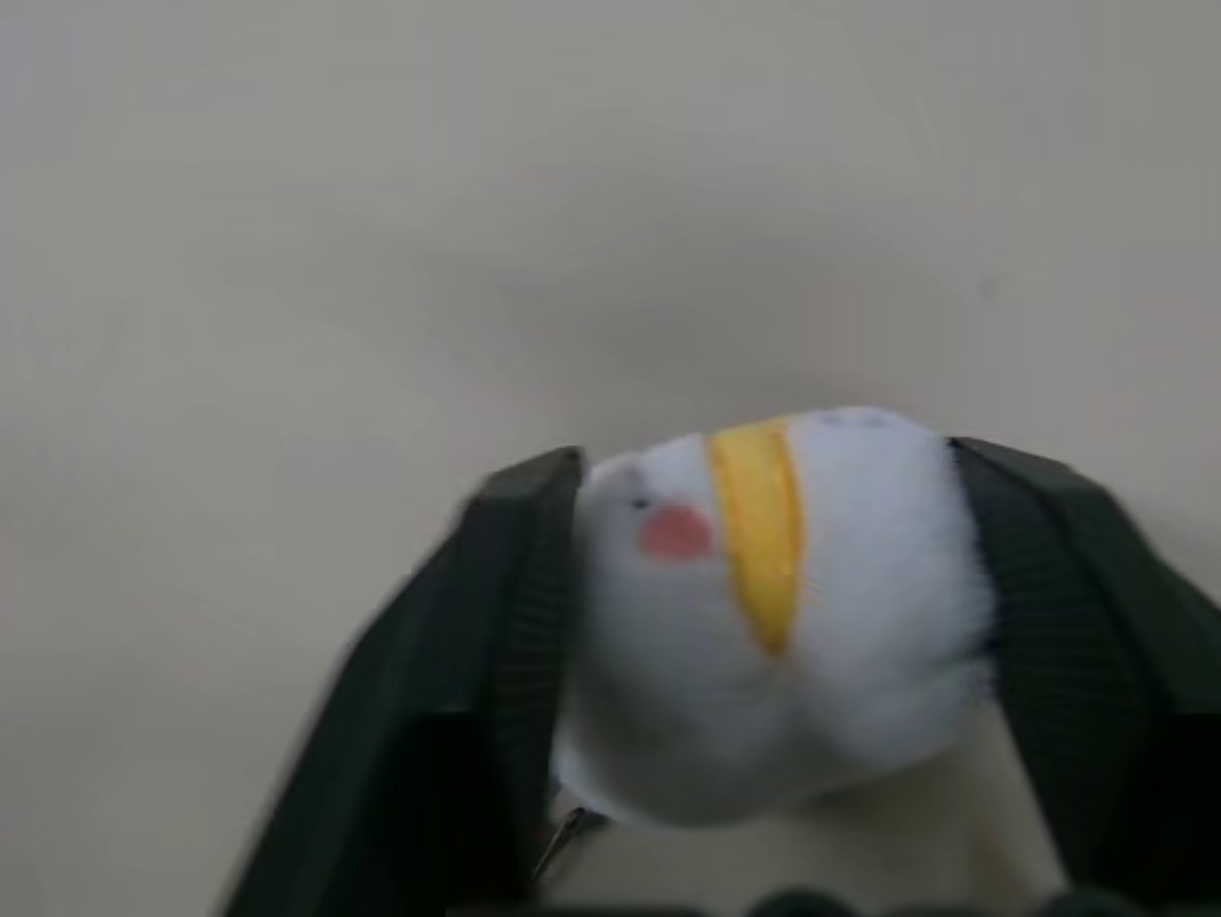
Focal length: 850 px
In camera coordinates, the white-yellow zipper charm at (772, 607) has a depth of 8.2 cm.
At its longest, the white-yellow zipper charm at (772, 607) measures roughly 2.5 cm.
